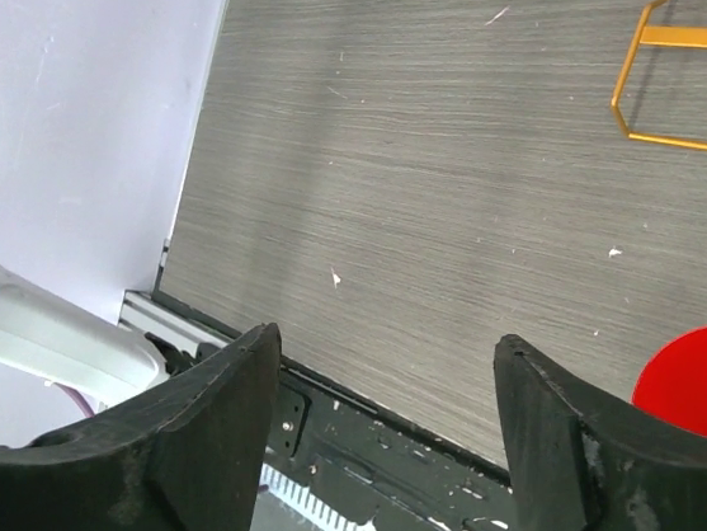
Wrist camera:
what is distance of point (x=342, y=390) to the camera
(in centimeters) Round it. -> It's roughly 56cm from the lens.
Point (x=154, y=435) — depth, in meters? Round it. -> That's 0.08m.
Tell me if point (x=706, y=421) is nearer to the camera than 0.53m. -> yes
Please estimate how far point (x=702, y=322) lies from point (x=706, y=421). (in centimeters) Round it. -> The distance is about 16cm.
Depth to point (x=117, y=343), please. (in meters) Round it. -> Somewhere near 0.47m.
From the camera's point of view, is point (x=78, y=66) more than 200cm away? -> no
